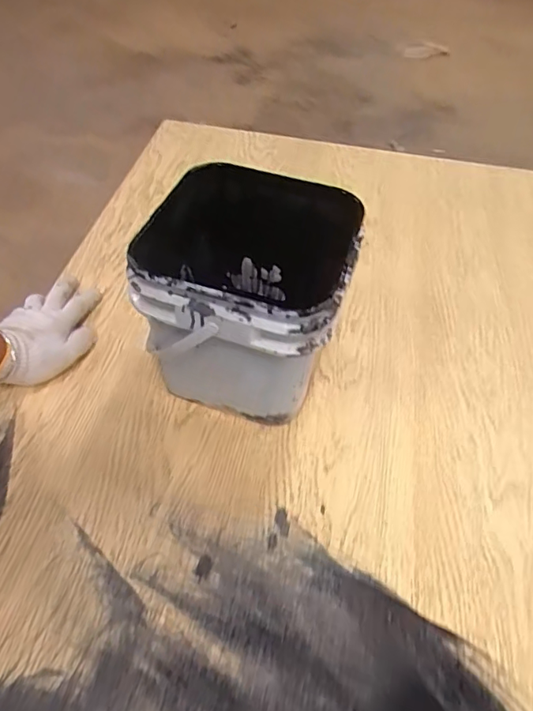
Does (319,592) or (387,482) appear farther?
(387,482)

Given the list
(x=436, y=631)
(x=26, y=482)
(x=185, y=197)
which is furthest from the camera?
(x=185, y=197)

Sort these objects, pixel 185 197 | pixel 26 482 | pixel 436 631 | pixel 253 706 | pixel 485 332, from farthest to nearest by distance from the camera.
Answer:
1. pixel 485 332
2. pixel 185 197
3. pixel 26 482
4. pixel 436 631
5. pixel 253 706

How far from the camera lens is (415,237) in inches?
33.02

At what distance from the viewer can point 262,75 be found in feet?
8.080

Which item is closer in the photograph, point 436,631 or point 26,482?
point 436,631

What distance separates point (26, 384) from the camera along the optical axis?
610 mm

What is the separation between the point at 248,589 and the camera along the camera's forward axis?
49.9 cm

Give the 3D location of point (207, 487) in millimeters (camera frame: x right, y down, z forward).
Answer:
(-63, 140, 561)

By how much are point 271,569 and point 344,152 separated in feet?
2.493

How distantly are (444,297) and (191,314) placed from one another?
0.426 metres

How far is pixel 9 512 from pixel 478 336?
605 mm

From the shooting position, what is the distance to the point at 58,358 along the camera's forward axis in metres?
0.624

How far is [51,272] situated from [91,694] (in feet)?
4.767

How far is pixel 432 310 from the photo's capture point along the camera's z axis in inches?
29.13

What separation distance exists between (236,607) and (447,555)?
213 mm

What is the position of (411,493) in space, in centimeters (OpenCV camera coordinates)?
(15.3, 14.6, 56.7)

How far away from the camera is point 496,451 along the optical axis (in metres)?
0.607

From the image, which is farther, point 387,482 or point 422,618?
point 387,482

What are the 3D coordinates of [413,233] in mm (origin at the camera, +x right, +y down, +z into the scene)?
(234, -196, 849)

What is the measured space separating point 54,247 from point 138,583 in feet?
4.658

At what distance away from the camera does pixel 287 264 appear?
64.7cm

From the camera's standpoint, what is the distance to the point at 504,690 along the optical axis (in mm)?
460
